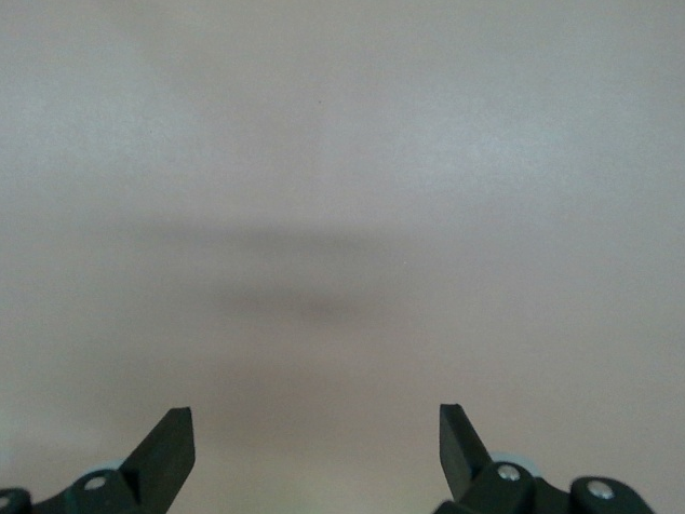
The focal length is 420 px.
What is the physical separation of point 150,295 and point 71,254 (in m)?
0.144

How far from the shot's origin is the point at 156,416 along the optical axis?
2.209 ft

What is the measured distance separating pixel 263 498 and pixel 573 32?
801 millimetres

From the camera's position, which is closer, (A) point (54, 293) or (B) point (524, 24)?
(B) point (524, 24)

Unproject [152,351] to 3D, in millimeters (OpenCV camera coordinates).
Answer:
(-299, 149, 657)

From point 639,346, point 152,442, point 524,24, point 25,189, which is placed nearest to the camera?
point 152,442

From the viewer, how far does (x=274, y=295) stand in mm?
615

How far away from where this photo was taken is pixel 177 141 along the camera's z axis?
23.63 inches

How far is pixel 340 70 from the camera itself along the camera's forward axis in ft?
1.812

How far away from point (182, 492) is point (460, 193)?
2.150 ft

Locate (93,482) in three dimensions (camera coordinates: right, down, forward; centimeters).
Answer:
(-6.1, 5.6, 10.3)

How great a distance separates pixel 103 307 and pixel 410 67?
1.904 feet

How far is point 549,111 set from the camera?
1.717 ft

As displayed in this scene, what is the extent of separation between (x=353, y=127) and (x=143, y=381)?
51.2cm

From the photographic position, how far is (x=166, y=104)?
0.594 metres

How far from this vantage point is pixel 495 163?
0.543 meters

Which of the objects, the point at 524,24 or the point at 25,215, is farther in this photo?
the point at 25,215

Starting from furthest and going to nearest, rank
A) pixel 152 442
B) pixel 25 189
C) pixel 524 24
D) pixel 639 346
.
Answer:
pixel 25 189
pixel 639 346
pixel 524 24
pixel 152 442

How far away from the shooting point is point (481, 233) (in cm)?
55.9

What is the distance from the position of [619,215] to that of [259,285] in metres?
0.495

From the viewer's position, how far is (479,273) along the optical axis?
1.863ft

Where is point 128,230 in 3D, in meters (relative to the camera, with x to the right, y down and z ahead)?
(-0.325, -0.040, 0.633)

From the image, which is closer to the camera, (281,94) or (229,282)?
(281,94)
